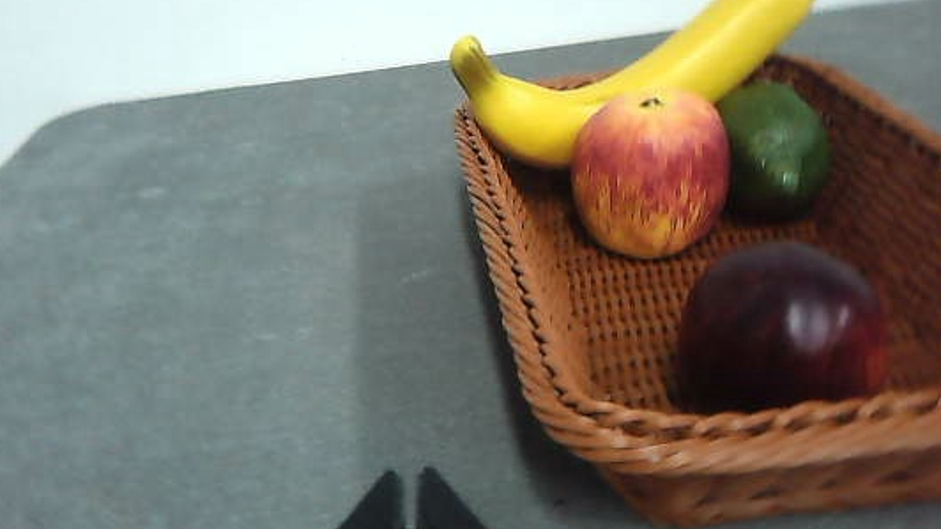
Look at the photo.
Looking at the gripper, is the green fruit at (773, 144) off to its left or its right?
right
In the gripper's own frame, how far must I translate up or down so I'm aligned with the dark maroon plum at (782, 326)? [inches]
down 0.9 in
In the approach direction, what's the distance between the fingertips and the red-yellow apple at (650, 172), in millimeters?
234 mm
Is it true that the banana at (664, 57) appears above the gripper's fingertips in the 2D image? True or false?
true
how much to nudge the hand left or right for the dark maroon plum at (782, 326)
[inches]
right 4.4 in
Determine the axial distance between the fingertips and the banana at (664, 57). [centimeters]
31.9 cm
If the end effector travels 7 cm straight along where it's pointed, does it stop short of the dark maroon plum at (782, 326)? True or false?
true
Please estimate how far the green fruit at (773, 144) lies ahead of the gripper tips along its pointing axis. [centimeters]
26.1 cm
